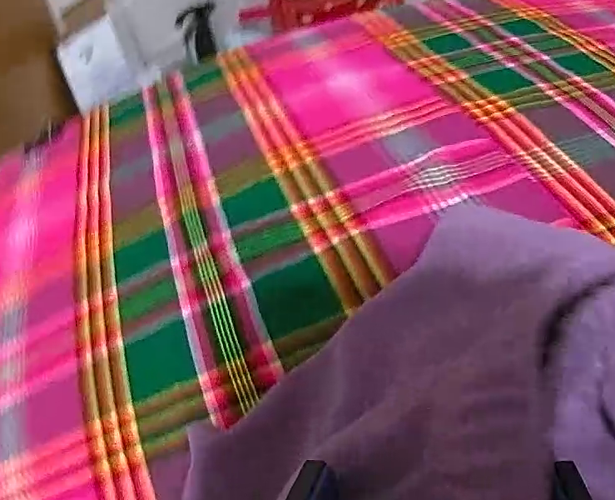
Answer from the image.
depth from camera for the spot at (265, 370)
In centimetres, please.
I'd say 23 centimetres.
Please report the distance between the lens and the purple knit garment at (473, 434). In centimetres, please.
11 centimetres from the camera.
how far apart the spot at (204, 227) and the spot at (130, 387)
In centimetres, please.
Best guess: 10 centimetres.
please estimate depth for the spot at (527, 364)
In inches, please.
Estimated at 4 inches.
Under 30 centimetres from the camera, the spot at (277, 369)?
Yes
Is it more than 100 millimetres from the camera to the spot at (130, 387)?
Yes
